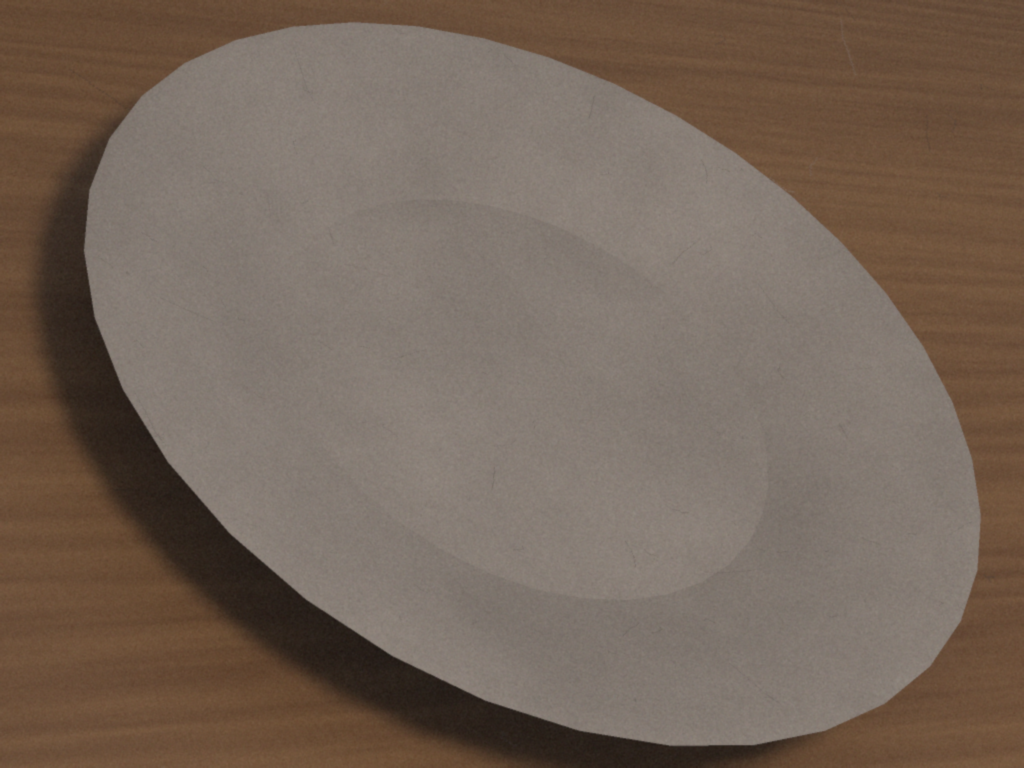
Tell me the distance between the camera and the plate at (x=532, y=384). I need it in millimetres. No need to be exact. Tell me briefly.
Close to 378mm.
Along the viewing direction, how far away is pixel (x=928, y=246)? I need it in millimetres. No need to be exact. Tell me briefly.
Roughly 481mm from the viewpoint.
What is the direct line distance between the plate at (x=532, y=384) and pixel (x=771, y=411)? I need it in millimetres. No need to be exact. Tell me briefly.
Straight line: 55mm.
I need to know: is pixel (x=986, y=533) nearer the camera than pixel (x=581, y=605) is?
No
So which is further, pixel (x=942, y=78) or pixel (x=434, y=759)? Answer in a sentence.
Pixel (x=942, y=78), it's more distant.
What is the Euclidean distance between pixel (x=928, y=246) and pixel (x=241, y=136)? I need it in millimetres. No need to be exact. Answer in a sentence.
It's about 187mm.
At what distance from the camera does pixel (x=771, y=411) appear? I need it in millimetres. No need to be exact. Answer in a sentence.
Pixel (x=771, y=411) sits about 401mm away.
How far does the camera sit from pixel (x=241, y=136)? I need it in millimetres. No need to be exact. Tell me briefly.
About 380mm.
